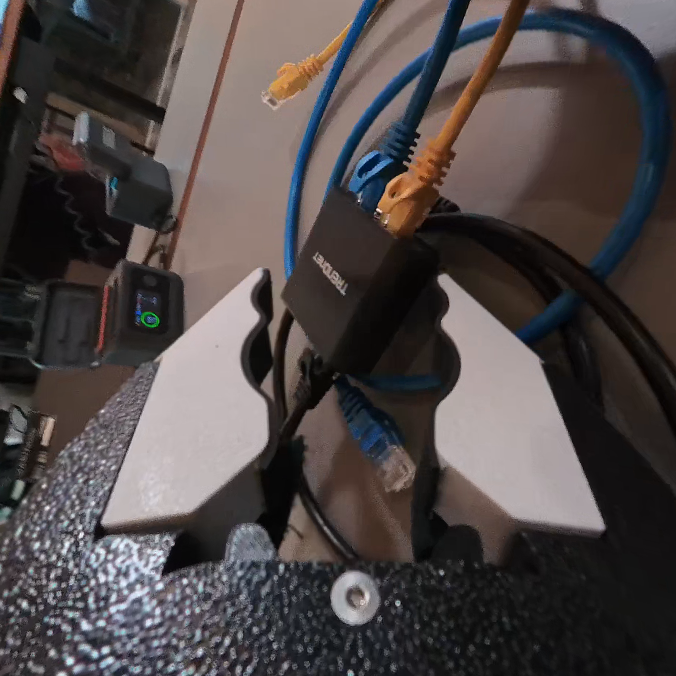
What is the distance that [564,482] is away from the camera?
0.07 meters

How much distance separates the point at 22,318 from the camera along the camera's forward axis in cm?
162.2

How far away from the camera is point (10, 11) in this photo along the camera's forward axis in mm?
1131

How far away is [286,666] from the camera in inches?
1.84

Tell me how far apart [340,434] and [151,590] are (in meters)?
0.13

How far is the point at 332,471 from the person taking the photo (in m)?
0.18

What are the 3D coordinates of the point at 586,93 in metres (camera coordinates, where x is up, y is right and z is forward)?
(0.077, 0.078, 0.120)

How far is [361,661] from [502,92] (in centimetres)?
16.8

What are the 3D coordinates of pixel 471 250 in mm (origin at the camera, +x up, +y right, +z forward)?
(32, 49, 143)

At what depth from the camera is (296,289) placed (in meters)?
0.16

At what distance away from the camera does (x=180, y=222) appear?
39.0cm

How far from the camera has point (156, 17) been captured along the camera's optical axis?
10.705 feet

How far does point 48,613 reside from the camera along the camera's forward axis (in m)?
0.06

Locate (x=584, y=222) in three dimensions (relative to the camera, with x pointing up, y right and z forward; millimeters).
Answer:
(35, 73, 116)
